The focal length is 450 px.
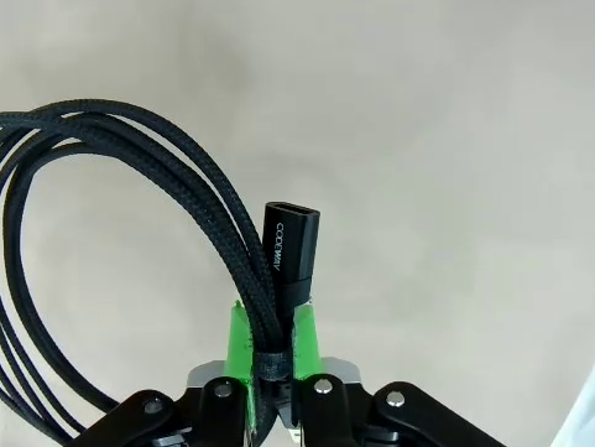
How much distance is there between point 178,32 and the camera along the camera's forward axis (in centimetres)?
21.5

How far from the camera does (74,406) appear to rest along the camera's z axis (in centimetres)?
32.2

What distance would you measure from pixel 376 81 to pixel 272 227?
0.401ft

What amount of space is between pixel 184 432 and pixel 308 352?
4.1 centimetres

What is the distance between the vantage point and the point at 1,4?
0.210m

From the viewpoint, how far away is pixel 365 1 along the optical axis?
0.204m

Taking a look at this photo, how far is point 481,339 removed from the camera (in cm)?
27.1

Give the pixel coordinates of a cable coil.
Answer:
(214,216)

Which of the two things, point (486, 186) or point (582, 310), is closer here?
point (486, 186)

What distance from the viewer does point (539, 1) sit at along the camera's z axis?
19.5 cm

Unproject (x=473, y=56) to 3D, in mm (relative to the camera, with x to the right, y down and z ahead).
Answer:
(92, -86, 210)

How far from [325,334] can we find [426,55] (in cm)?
17.5

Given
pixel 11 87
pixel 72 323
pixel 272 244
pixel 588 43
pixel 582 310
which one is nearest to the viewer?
pixel 272 244

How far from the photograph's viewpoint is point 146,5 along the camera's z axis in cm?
21.0

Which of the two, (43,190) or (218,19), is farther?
(43,190)

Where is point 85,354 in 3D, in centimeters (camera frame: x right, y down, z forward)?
(-15.7, 9.9, 30.0)

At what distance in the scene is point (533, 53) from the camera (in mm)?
206

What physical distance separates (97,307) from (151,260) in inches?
2.42
